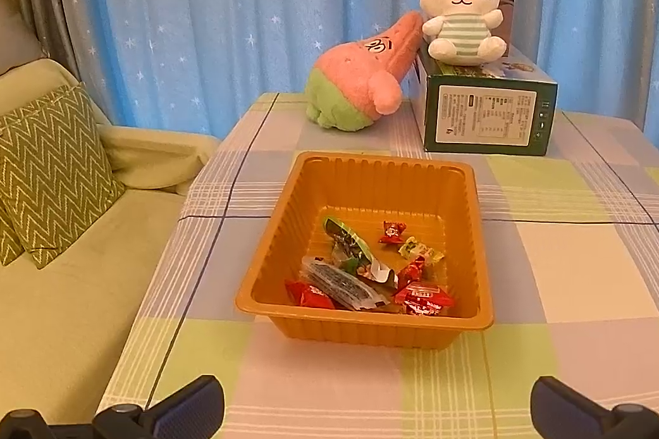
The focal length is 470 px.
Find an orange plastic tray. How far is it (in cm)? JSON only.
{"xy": [360, 189], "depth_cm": 58.9}
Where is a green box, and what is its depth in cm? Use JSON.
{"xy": [497, 106], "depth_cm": 67.9}
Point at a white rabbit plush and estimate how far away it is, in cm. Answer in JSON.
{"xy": [458, 0], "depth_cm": 61.7}
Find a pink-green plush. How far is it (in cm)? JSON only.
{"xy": [353, 86], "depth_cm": 71.2}
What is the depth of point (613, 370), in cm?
41.5
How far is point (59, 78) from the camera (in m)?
1.091
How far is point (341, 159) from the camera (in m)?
0.573
